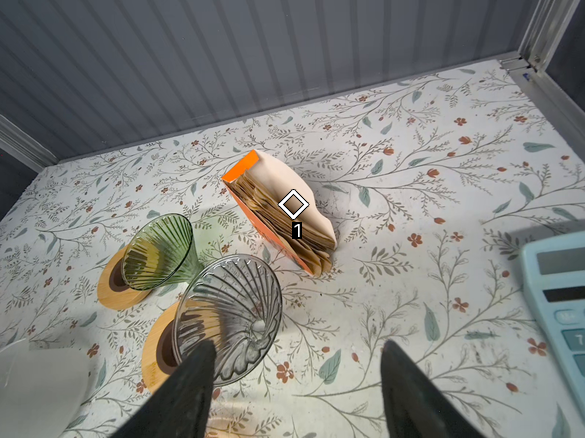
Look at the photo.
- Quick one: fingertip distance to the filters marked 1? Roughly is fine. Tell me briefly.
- Estimated at 23 centimeters.
